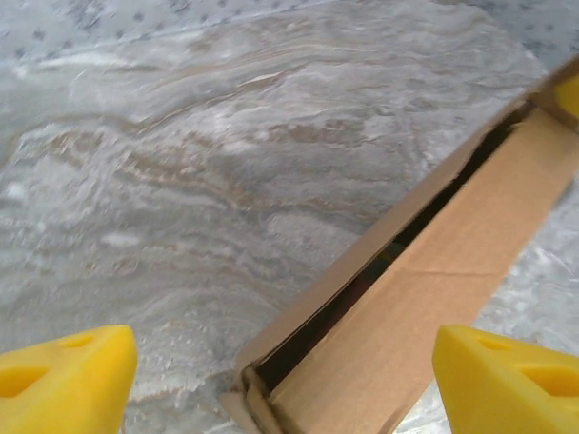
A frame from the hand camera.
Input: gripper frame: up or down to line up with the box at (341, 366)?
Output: down
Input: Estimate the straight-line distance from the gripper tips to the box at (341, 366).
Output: 72 millimetres
